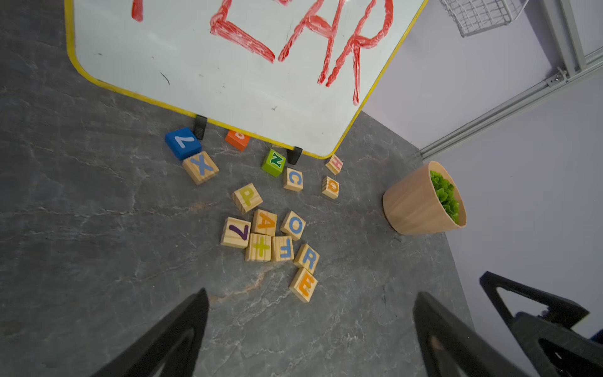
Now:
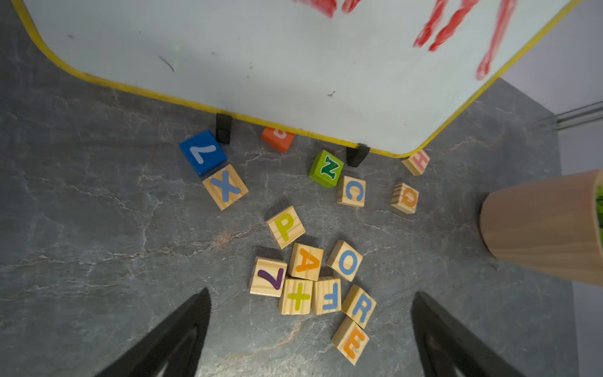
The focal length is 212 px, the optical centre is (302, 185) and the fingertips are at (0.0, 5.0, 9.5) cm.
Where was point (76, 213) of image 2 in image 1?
[75, 177]
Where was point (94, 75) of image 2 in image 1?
[104, 82]
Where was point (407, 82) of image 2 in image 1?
[318, 104]
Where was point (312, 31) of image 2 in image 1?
[262, 69]
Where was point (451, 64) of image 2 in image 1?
[338, 95]
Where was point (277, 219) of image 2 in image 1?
[241, 190]
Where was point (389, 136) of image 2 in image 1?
[314, 141]
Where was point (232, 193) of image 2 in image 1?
[207, 170]
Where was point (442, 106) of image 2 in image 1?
[340, 121]
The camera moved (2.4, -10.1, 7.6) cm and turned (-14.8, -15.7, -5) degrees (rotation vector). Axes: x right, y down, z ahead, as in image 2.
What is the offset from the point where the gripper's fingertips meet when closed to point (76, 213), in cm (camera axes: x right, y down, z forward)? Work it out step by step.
Same point in image 1: (75, 177)
Lens distortion: small
Corrected for the turn = (75, 177) rotated by (14.8, 15.7, 5) degrees = (169, 113)
Parallax in y = 113 - 213 = -100 px
Pixels from centre = 113 - 185 = -72 px
Depth = (focal length · move down - pixels from centre · move ahead) / parallax = (212 · (-10.1) - (-72) · 7.6) / (-100) = (-2141.2 - (-547.2)) / (-100) = -1594 / (-100) = 15.9 cm
Right of the camera ≈ -17.1 cm
Down from the camera ≈ 2.0 cm
Offset = (right, down, depth) - fingertips = (-17.1, 2.0, 15.9) - (0.0, 5.0, 9.5) = (-17.1, -3.0, 6.4) cm
Between the fingers? no
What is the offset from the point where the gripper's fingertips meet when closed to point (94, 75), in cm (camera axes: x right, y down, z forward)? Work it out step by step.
Same point in image 1: (104, 82)
Lens distortion: small
Corrected for the turn = (104, 82) rotated by (14.8, 15.7, 5) degrees = (181, 18)
Parallax in x = 181 - 94 = 87 px
Pixels from centre = 181 - 302 = -121 px
Depth = (focal length · move right - pixels from centre · move ahead) / parallax = (212 · 2.4 - (-121) · 7.6) / 87 = (508.8 - (-919.6)) / 87 = 1428.4 / 87 = 16.4 cm
Right of the camera ≈ -16.3 cm
Down from the camera ≈ -8.0 cm
Offset = (right, down, depth) - fingertips = (-16.3, -8.0, 16.4) - (0.0, 5.0, 9.5) = (-16.3, -13.0, 6.9) cm
Between the fingers? no
